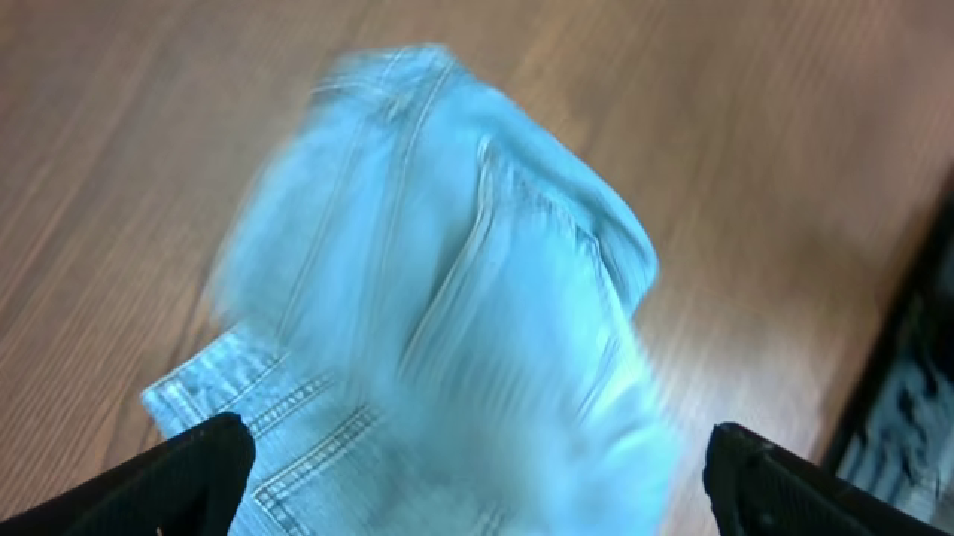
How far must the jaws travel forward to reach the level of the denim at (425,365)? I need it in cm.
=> 21.0
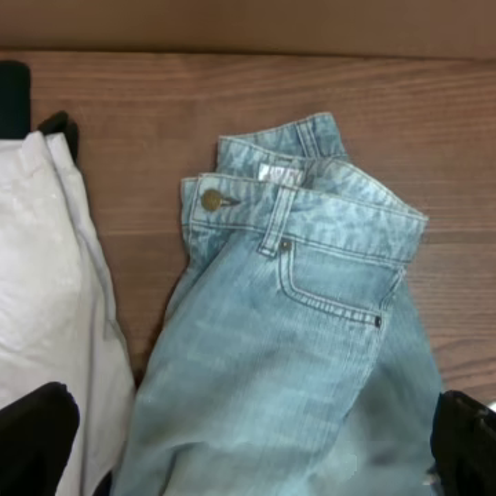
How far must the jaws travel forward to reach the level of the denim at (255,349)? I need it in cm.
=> 17.3
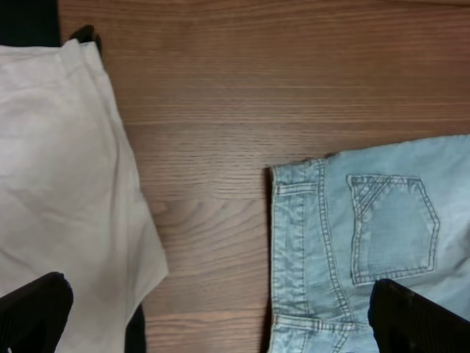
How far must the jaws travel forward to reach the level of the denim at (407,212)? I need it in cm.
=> 27.4
